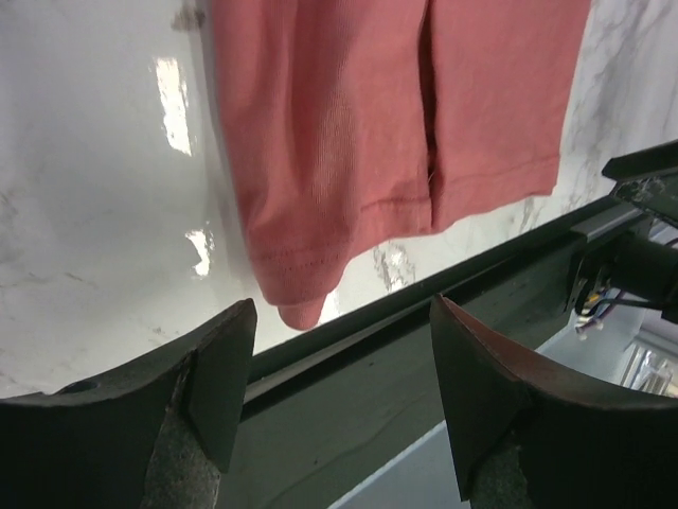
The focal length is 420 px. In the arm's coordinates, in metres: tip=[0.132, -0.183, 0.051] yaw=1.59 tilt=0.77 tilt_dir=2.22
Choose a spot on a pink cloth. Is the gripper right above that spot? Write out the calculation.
Pink cloth: pixel (382, 119)
Where the gripper would land: (314, 289)
Gap right in the image ≈ 0.048 m
Gap up in the image ≈ 0.057 m
Image right, in the arm's axes = (cos(yaw), sin(yaw)) = (cos(1.59), sin(1.59)) = (-0.019, 1.000)
Image up, in the arm's axes = (-sin(yaw), cos(yaw)) = (-1.000, -0.019)
Move = gap right × image right + gap up × image up = 0.048 × (-0.019, 1.000) + 0.057 × (-1.000, -0.019) = (-0.058, 0.047) m
Goal = tip + move = (0.132, -0.183) + (-0.058, 0.047) = (0.074, -0.136) m
Length of the move = √((-0.058)² + 0.047²) = 0.075 m
Lined up (within 0.02 m)? 0.075 ≥ 0.02, so no
